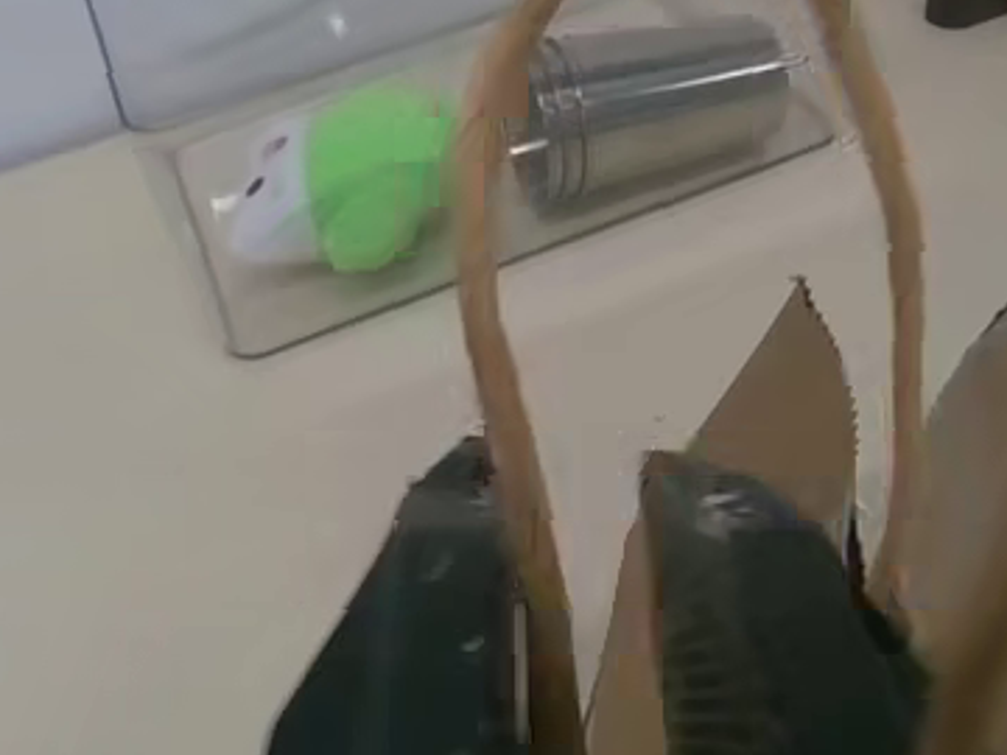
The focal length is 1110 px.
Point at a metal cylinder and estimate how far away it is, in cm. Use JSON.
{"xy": [641, 104], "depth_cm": 37.2}
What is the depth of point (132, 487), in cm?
33.6
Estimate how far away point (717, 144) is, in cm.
38.7
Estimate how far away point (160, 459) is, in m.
0.343
